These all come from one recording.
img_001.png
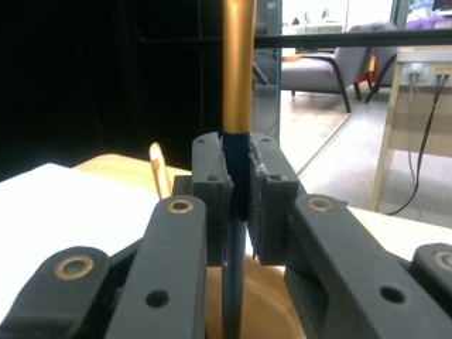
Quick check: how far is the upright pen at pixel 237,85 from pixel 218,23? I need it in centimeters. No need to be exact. approximately 119 centimeters
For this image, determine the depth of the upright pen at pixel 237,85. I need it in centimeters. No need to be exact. approximately 9 centimeters
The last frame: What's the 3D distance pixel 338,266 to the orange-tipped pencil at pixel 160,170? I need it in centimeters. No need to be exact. approximately 11 centimeters
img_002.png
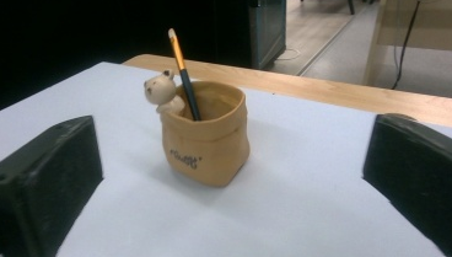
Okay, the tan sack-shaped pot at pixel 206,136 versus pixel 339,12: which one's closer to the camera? the tan sack-shaped pot at pixel 206,136
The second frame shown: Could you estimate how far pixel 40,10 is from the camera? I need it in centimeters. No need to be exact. approximately 99 centimeters
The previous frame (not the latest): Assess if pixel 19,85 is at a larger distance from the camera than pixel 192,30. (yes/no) no
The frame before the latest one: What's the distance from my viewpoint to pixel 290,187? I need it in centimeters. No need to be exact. approximately 8 centimeters
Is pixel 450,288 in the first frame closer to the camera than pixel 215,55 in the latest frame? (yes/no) yes
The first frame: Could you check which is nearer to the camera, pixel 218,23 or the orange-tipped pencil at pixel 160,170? the orange-tipped pencil at pixel 160,170
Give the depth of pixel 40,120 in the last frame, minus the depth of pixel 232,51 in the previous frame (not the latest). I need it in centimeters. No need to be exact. 30 centimeters
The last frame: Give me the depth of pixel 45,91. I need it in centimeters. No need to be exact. approximately 47 centimeters
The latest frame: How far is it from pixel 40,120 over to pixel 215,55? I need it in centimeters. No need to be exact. approximately 115 centimeters
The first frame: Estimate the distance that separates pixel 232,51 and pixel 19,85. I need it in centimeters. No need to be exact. approximately 117 centimeters
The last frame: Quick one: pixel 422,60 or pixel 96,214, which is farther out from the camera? pixel 422,60
